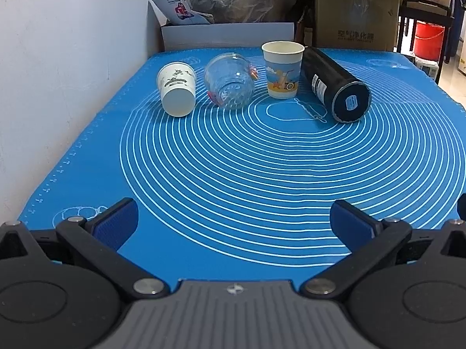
**Question:** Is the white paper cup at column 177, row 77's width under 100 mm? Answer yes or no.
**Answer:** yes

**Question:** Looking at this photo, what's the depth of the black cylindrical container? Measure in mm. A rough figure will do. Leave out the unit.
**Answer:** 381

**Question:** What is the distance between the camera and the white paper cup at column 177, row 77? Measure in mm. A rough figure will do. Leave out the unit.
**Answer:** 439

